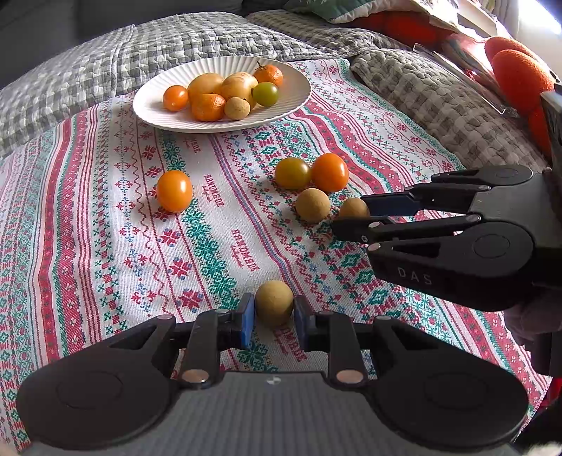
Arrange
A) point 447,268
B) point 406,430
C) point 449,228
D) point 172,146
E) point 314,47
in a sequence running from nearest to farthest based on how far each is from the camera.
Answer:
point 406,430, point 447,268, point 449,228, point 172,146, point 314,47

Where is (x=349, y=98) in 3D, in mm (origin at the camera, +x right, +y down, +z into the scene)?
(114, -212, 338)

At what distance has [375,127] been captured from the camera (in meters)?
0.295

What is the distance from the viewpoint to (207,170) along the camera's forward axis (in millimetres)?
241

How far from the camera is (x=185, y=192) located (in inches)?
7.91

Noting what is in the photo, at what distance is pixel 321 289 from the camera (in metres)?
0.181

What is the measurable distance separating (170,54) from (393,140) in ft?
1.217

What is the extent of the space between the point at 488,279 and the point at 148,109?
32.8cm

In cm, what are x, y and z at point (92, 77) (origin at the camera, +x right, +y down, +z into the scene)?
(-28.8, -26.0, 28.2)

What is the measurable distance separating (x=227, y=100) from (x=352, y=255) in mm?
212

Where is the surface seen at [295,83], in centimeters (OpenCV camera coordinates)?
(2.8, -19.6, 28.5)

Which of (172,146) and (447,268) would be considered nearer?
(447,268)

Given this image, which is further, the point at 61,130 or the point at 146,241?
the point at 61,130

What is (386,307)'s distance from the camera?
0.171 metres

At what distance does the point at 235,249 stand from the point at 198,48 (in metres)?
0.372

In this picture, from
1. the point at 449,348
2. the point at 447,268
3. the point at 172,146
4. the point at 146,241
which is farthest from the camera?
the point at 172,146

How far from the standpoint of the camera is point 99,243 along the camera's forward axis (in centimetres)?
18.3

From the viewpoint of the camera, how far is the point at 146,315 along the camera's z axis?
0.156m

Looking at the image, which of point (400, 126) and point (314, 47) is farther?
point (314, 47)

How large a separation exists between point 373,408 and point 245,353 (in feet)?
0.385

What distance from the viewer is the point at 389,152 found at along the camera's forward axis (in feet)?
0.883

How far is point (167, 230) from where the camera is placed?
0.656ft

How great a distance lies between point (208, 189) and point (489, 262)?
217mm
